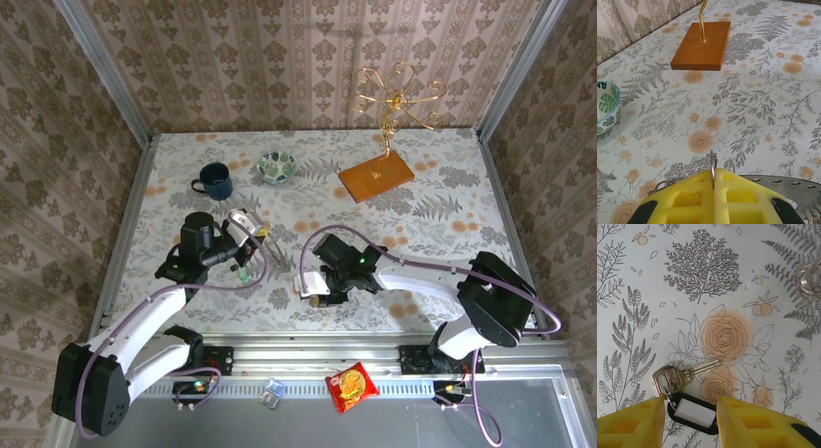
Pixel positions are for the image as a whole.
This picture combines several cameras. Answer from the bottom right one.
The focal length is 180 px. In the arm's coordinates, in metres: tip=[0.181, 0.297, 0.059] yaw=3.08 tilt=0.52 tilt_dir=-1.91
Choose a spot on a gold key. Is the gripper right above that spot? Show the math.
Gold key: pixel (673, 375)
Where the gripper would land: (681, 387)
Gap right in the image ~ -0.006 m
Gap up in the image ~ 0.009 m
Image right, in the arm's axes = (cos(yaw), sin(yaw)) = (cos(3.08), sin(3.08)) = (-0.998, 0.062)
Image up, in the arm's axes = (-sin(yaw), cos(yaw)) = (-0.062, -0.998)
Move = gap right * image right + gap up * image up = -0.006 * (-0.998, 0.062) + 0.009 * (-0.062, -0.998) = (0.005, -0.009) m
Target = tip + move = (0.181, 0.297) + (0.005, -0.009) = (0.186, 0.288) m
Length of the move = sqrt(0.005**2 + (-0.009)**2) = 0.010 m
Lined up (within 0.02 m)? 0.010 < 0.02, so yes
